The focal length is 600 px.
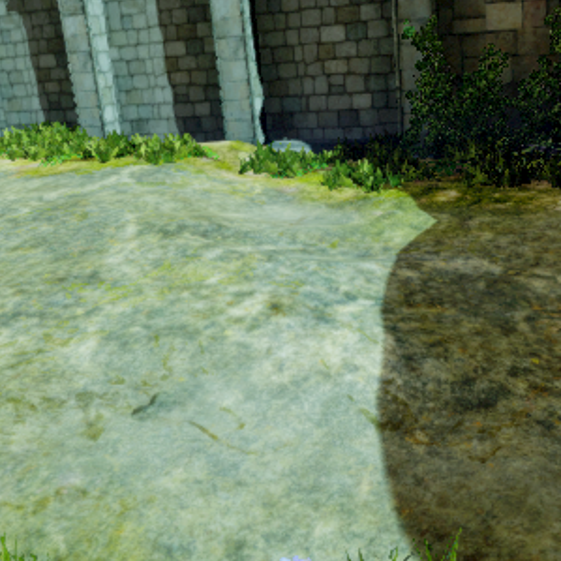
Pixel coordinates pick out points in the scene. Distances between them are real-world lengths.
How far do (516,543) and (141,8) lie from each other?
12517 mm

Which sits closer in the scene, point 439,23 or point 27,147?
point 439,23

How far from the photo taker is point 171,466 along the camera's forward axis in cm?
340

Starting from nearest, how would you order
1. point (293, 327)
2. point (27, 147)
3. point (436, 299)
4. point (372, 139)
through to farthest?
point (293, 327) < point (436, 299) < point (372, 139) < point (27, 147)

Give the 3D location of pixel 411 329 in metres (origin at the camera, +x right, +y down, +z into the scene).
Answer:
(0.96, 0.33, 4.28)

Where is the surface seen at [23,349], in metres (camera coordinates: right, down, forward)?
(-1.71, 0.43, 4.41)

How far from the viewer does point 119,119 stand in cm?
1353

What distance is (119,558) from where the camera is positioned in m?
2.94

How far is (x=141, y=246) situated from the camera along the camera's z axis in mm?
6149

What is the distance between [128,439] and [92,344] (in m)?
0.98

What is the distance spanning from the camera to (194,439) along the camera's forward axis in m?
3.57

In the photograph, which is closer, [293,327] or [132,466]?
[132,466]

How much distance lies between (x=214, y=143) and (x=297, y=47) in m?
2.44

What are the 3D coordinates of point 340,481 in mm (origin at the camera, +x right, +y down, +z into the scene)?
(332, 1009, 3232)

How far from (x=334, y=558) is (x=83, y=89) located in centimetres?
1241

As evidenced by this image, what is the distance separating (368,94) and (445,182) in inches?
127

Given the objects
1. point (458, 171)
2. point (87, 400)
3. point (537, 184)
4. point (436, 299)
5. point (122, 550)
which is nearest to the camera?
point (122, 550)

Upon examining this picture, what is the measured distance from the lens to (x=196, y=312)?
4.64 metres

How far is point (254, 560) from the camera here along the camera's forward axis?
115 inches

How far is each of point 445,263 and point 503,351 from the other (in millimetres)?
1844

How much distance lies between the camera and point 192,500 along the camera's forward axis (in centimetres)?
319

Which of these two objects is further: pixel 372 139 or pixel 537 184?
pixel 372 139

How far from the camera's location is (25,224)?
24.6 feet
